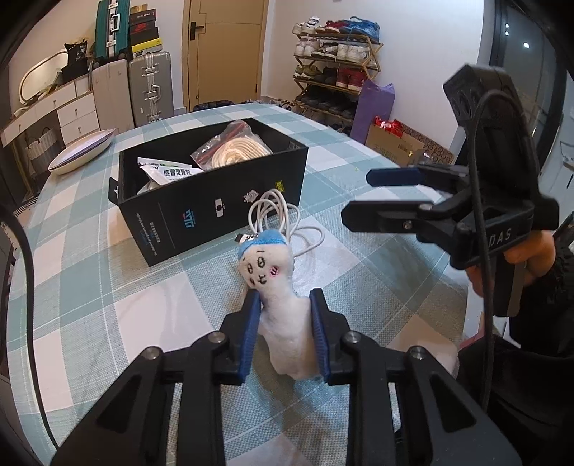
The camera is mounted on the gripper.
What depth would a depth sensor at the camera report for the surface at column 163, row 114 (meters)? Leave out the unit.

1.383

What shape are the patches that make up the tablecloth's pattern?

The patches on the tablecloth are squares.

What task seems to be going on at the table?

Grippers seem to be picking up or moving a small stuffed figure near an open box.

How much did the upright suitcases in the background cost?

Can't tell from the photo.

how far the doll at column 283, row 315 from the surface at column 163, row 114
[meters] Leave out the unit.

1.928

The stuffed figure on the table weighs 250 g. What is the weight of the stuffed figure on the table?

The stuffed figure weighs 250 g.

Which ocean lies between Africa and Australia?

The Indian Ocean

